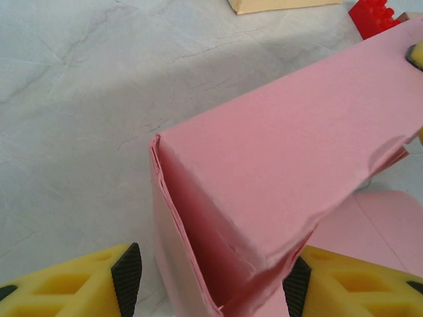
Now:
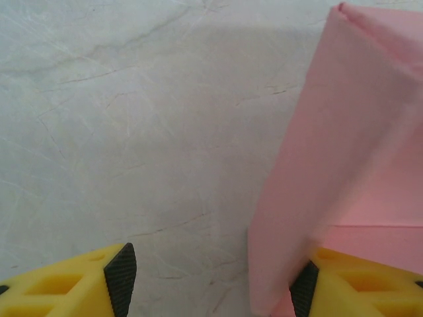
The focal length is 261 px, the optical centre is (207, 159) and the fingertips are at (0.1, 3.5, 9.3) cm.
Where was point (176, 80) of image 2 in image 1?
[50, 140]
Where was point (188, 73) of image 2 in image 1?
[62, 130]
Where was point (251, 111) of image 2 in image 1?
[133, 152]
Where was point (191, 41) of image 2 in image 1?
[57, 98]
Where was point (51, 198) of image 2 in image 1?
out of view
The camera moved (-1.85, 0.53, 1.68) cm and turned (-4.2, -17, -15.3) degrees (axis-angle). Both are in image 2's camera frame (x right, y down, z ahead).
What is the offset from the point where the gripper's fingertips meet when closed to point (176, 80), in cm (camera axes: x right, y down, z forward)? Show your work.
Same point in image 1: (50, 140)
Lens distortion: small
Without the rotation = (50, 140) rotated by (4.2, 17, 15.3) degrees = (151, 97)
Parallax in x = 151 - 176 = -25 px
Pixels from centre = 151 - 207 = -56 px
Depth = (focal length × move right - pixels from centre × move ahead) / parallax = (261 × (-1.85) - (-56) × 1.68) / (-25) = (-482.85 - (-94.08)) / (-25) = -388.77 / (-25) = 15.6 cm
Right of the camera = (x - centre x) × depth / focal length = (176 - 207) × 15.6 / 261 = -1.9 cm
Down from the camera = (y - centre y) × depth / focal length = (80 - 159) × 15.6 / 261 = -4.7 cm
From the fingertips = (right, down, depth) - fingertips = (-1.9, -4.7, 15.6) - (0.1, 3.5, 9.3) = (-2.0, -8.2, 6.3) cm
Between the fingers? no
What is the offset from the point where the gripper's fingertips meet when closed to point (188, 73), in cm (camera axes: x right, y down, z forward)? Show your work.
Same point in image 1: (62, 130)
Lens distortion: small, but the point shifts too little to triangulate reliably
Estimated depth ≈ 14.9 cm
Right of the camera = (x - centre x) × depth / focal length = (188 - 207) × 14.9 / 261 = -1.1 cm
Down from the camera = (y - centre y) × depth / focal length = (73 - 159) × 14.9 / 261 = -4.9 cm
From the fingertips = (right, down, depth) - fingertips = (-1.1, -4.9, 14.9) - (0.1, 3.5, 9.3) = (-1.2, -8.4, 5.6) cm
Between the fingers? no
